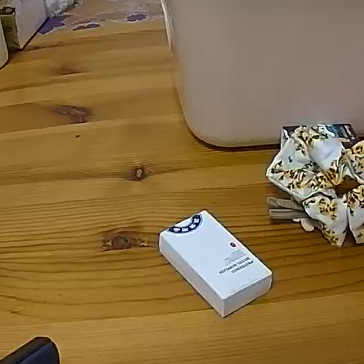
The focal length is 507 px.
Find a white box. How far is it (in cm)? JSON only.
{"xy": [214, 260], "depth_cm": 25.8}
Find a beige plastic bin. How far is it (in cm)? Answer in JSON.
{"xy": [345, 64], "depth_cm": 30.3}
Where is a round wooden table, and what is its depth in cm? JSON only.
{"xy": [24, 200], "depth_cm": 32.0}
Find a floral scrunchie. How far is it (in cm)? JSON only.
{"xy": [338, 183], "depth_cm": 27.5}
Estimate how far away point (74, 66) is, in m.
0.469
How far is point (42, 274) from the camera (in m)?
0.271
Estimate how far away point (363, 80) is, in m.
0.314
